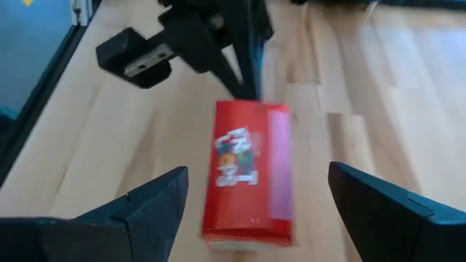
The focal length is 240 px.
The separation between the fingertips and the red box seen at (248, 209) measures 0.02 m.
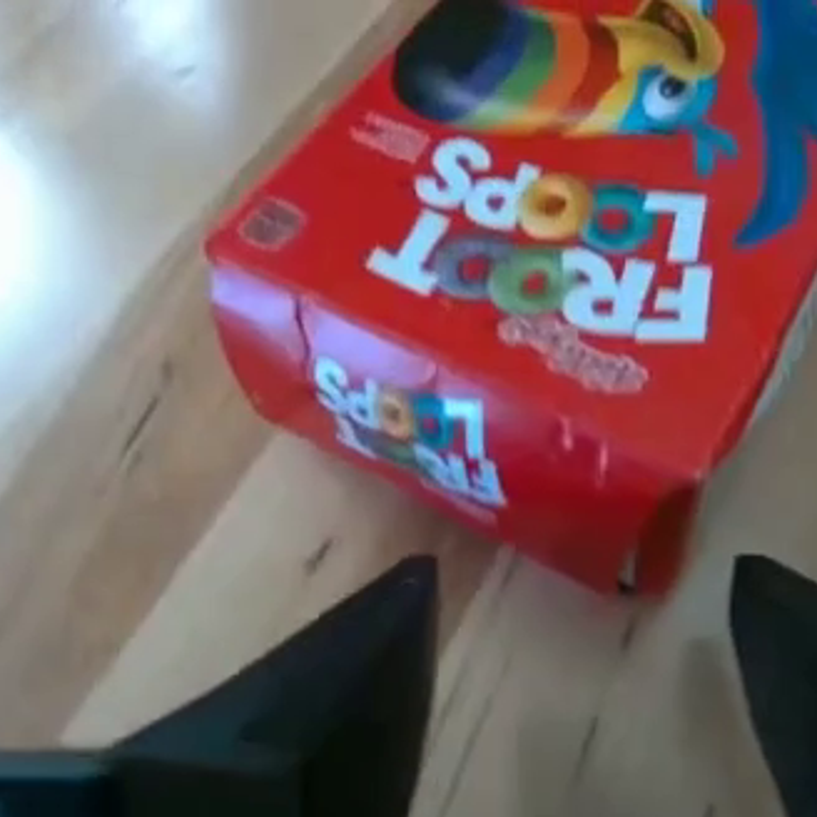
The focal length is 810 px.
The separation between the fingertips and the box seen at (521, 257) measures 0.05 m.
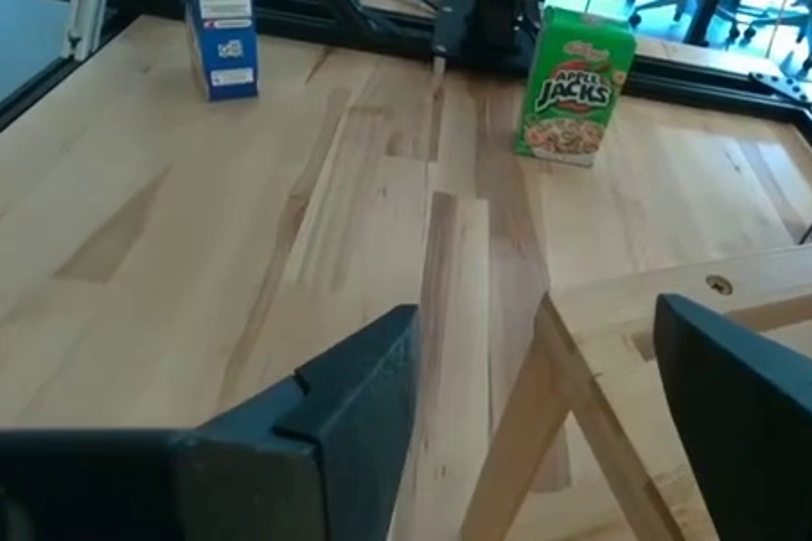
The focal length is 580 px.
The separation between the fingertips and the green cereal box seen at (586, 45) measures 0.38 m.
